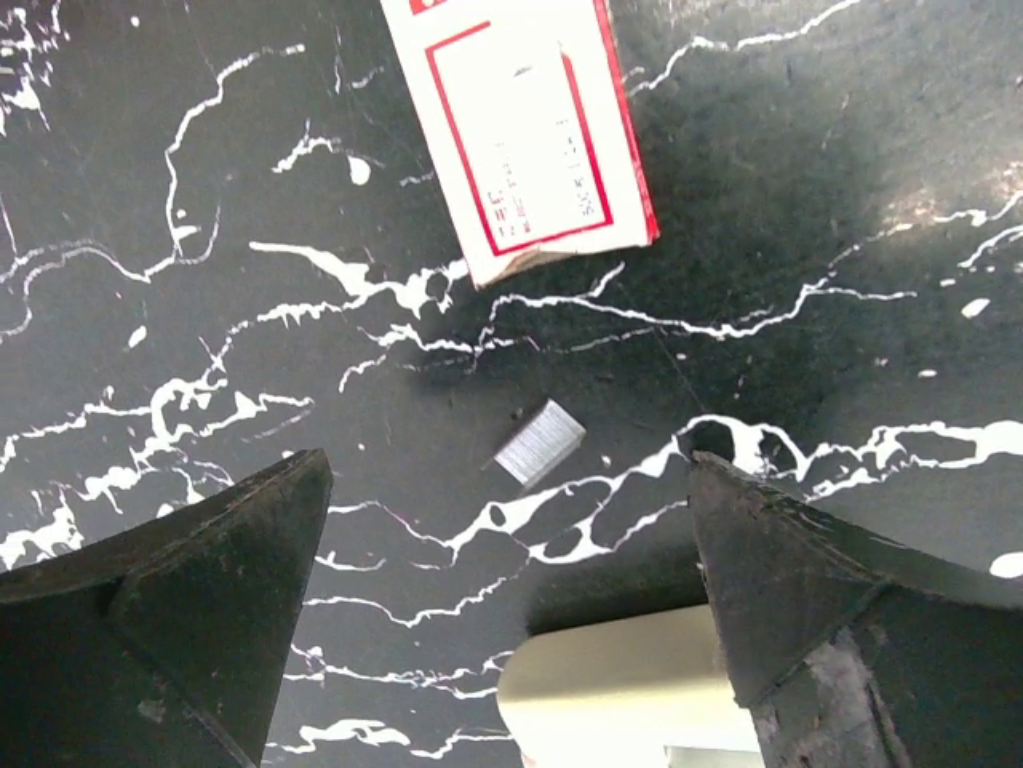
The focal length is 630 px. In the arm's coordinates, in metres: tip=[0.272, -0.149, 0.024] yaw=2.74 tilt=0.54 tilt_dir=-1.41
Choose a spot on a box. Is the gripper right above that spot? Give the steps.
Box: at (517, 88)
Going straight down, the gripper lands at: (524, 441)
Error right in the image ≈ 0.001 m
Error up in the image ≈ 0.083 m
Image right, in the arm's axes = (cos(yaw), sin(yaw)) = (cos(2.74), sin(2.74)) = (-0.920, 0.391)
Image up, in the arm's axes = (-sin(yaw), cos(yaw)) = (-0.391, -0.920)
Move = error right * image right + error up * image up = 0.001 * (-0.920, 0.391) + 0.083 * (-0.391, -0.920) = (-0.033, -0.076) m
Target = tip + move = (0.272, -0.149) + (-0.033, -0.076) = (0.239, -0.225) m
Distance to move = sqrt((-0.033)^2 + (-0.076)^2) = 0.083 m
Lined up (within 0.02 m)? 0.083 >= 0.02, so no
